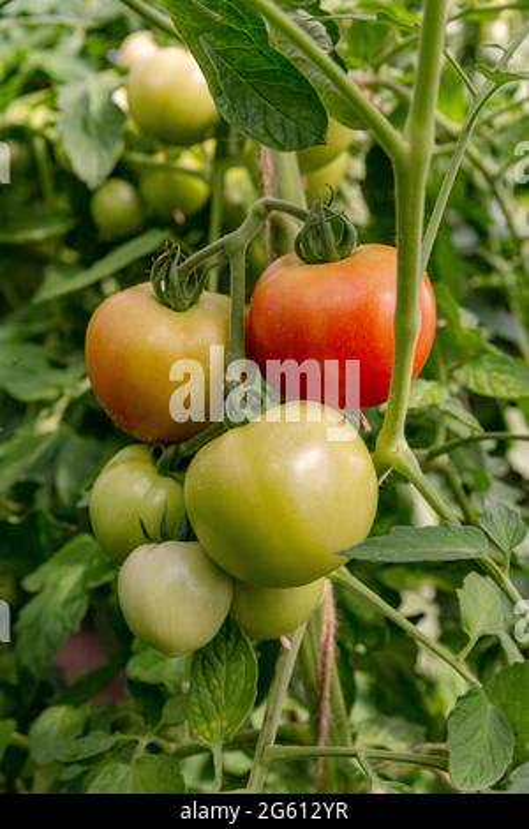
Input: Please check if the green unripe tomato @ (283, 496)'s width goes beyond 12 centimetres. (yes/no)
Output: No
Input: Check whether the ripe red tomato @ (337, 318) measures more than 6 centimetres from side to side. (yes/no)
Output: Yes
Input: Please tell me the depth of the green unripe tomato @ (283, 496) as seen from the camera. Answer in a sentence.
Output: It's about 64.8 centimetres away.
